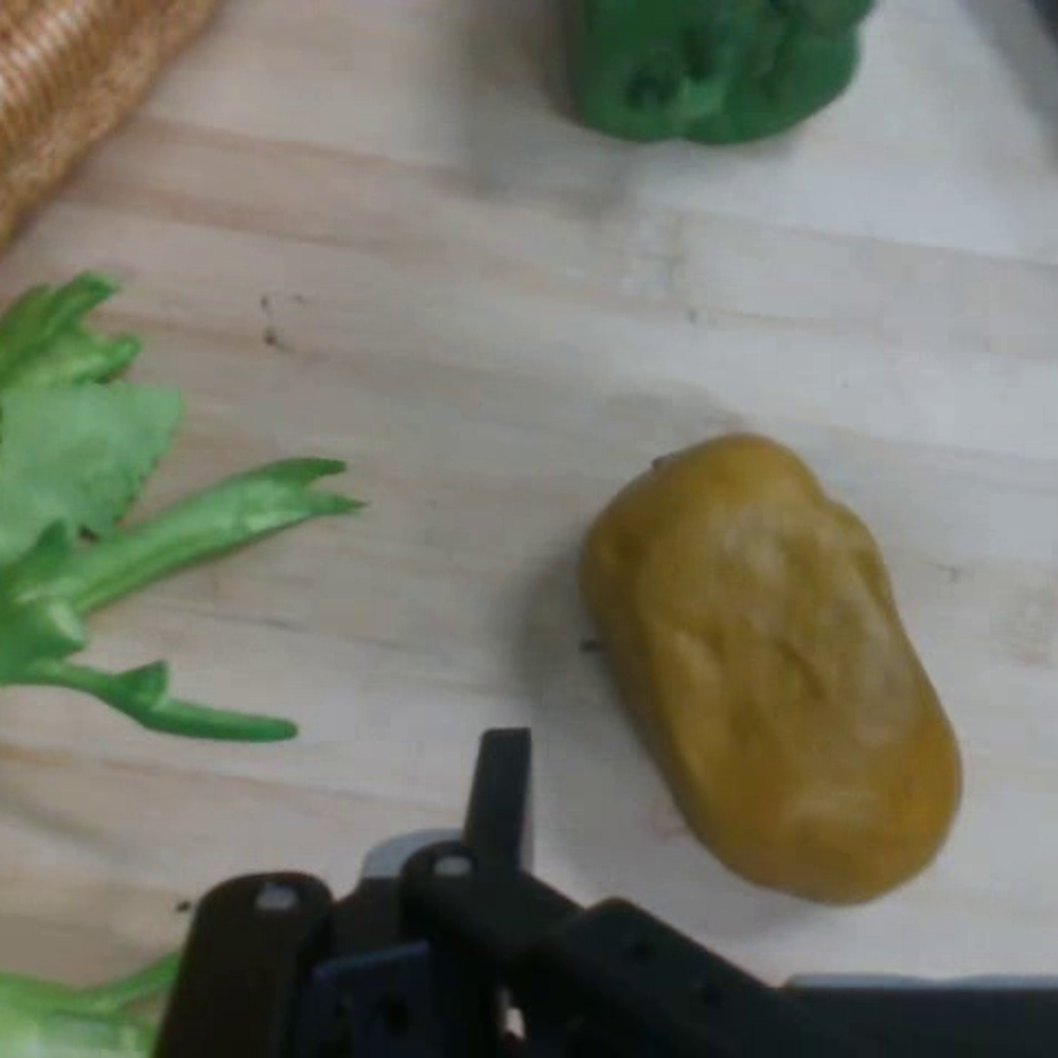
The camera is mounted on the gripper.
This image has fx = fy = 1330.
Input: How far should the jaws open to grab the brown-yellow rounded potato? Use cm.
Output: 5.2 cm
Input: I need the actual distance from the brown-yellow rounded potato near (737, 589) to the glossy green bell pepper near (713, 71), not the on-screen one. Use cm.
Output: 11.5 cm
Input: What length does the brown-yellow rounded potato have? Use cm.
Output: 9.0 cm
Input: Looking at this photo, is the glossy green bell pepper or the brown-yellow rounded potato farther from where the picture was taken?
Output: the glossy green bell pepper
